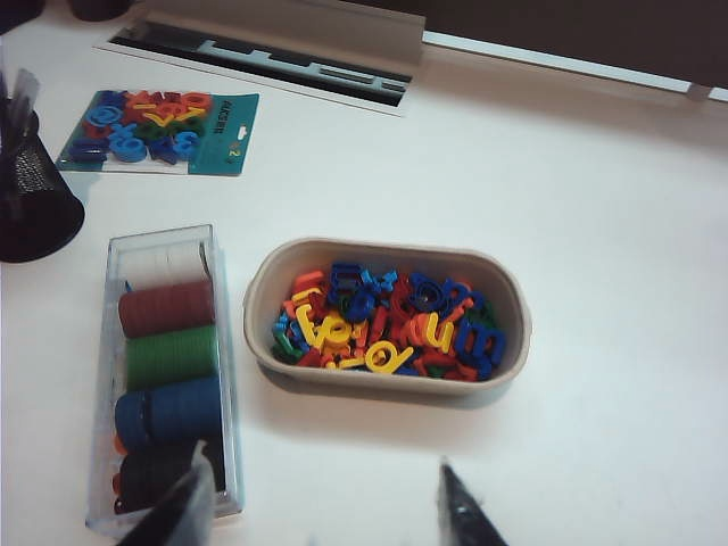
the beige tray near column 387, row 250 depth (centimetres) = 38.3
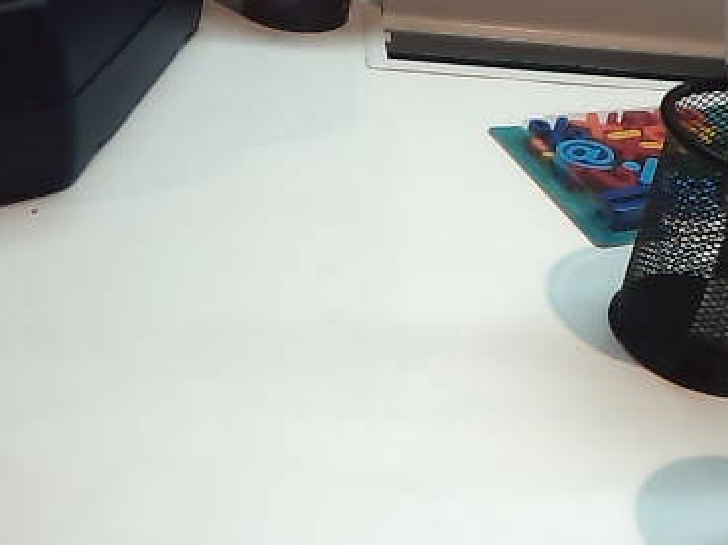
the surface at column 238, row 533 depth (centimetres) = 28.5
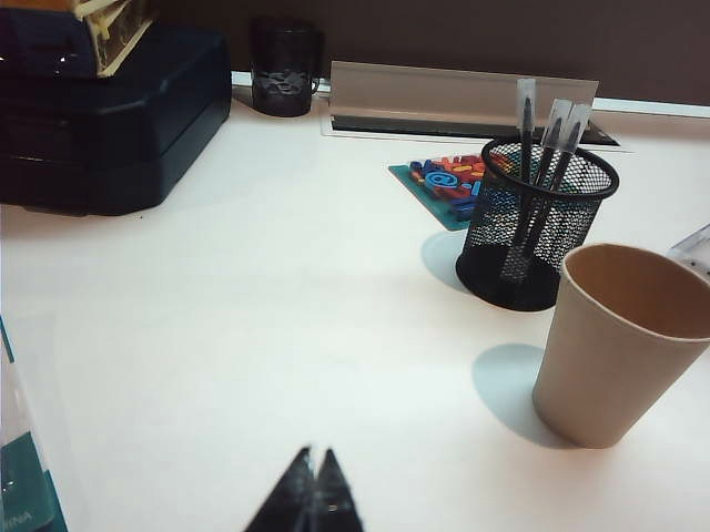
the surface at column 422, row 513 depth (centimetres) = 23.7
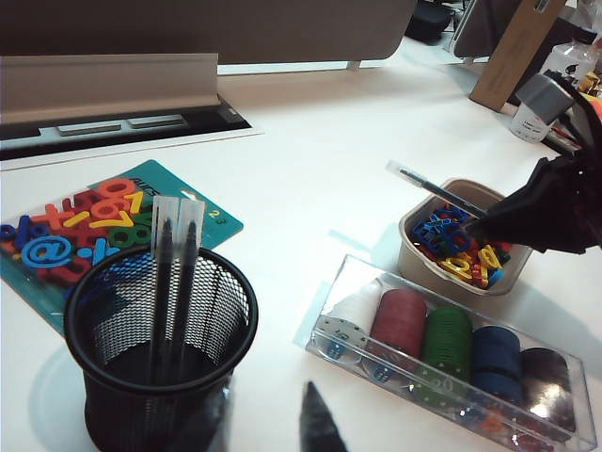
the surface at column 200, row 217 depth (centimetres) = 23.8
